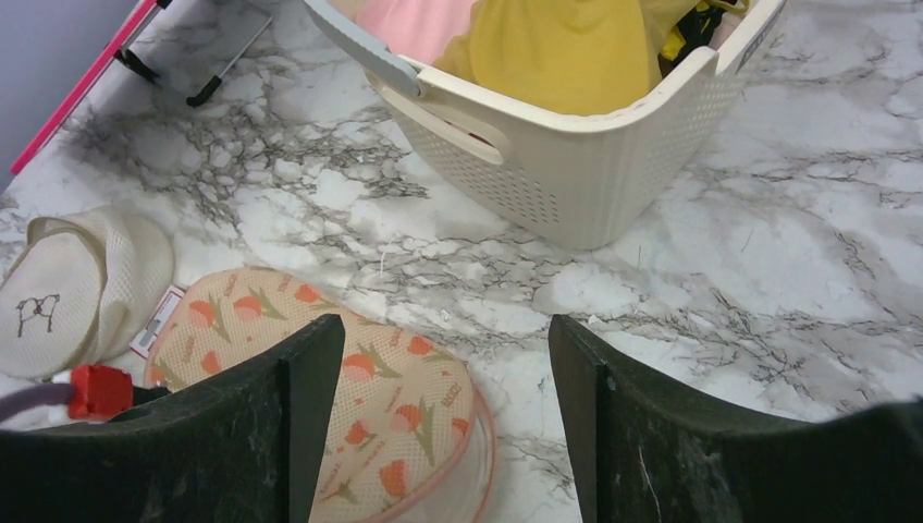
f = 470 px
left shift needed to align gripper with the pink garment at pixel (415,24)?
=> yes
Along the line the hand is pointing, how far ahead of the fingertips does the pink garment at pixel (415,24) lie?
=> 28.2 cm
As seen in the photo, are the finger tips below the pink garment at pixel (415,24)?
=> yes
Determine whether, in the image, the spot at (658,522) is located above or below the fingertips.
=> below
